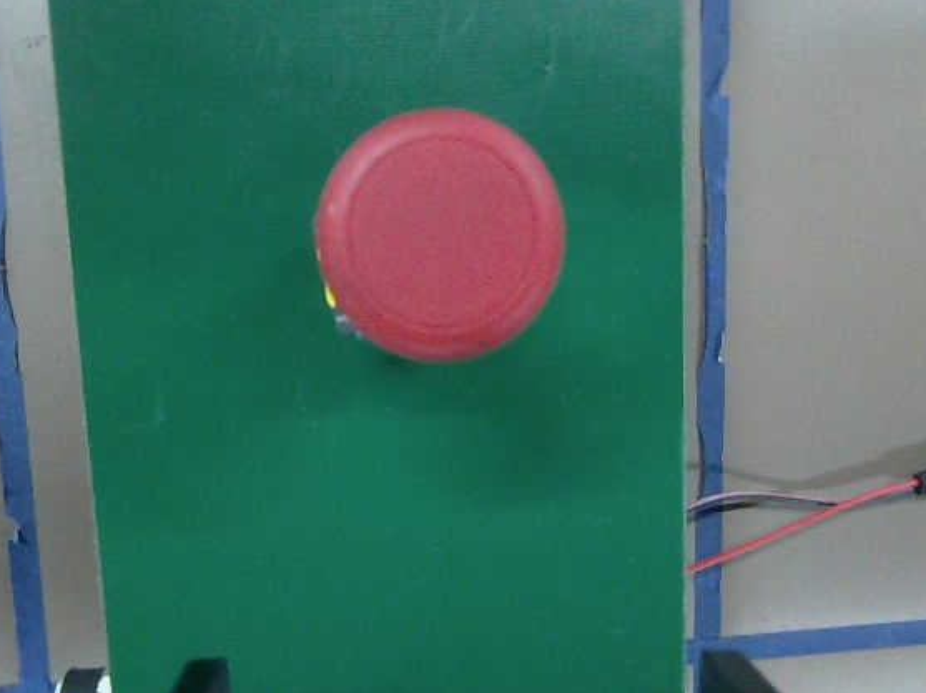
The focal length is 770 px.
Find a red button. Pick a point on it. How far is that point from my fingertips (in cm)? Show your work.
Where the fingertips would meet: at (459, 672), depth: about 16.0 cm
Red button: at (441, 220), depth: about 14.8 cm
Forward = object depth - fingertip depth = 14.8 - 16.0 = -1.2 cm
Right of the fingertips: about -0.4 cm
Down from the fingertips: about -9.1 cm
Distance = sqrt(forward^2 + right^2 + down^2) = sqrt((-1.2)^2 + (-0.4)^2 + (-9.1)^2) = 9.2 cm
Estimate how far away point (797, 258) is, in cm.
26.6
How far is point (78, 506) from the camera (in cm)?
26.3
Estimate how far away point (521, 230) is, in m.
0.149
